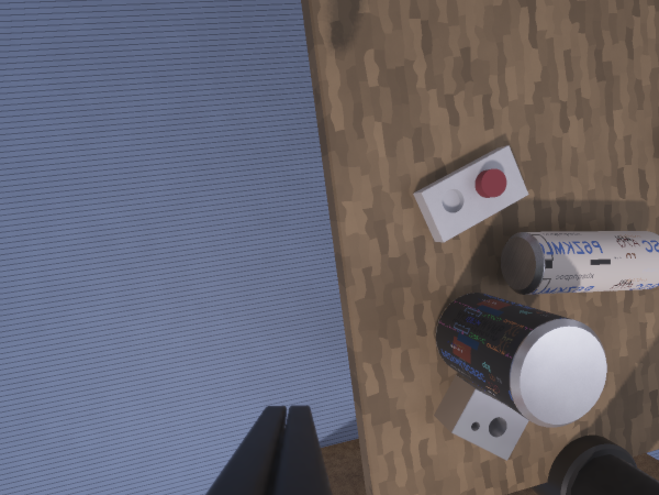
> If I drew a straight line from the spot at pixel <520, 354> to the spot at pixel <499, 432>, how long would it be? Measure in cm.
13.4 centimeters.
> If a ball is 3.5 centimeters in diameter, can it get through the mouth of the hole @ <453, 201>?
No.
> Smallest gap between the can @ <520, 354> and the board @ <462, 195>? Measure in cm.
5.4 centimeters.
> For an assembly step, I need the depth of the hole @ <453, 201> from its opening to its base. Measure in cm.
0.7 centimeters.
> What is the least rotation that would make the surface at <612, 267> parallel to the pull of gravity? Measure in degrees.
84°.
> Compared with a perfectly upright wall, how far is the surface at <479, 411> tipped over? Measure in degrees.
90°.
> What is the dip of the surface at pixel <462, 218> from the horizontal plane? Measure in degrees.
1°.
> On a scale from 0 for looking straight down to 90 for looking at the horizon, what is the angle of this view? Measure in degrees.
14°.
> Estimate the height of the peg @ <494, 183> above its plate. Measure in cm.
1.0 centimeters.
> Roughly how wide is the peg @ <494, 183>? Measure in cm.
2.3 centimeters.
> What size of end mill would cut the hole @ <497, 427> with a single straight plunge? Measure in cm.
1.8 centimeters.
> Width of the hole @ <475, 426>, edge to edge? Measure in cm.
0.8 centimeters.
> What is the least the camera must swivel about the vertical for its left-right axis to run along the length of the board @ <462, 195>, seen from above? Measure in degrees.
27°.
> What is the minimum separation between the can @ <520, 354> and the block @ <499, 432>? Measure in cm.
0.4 centimeters.
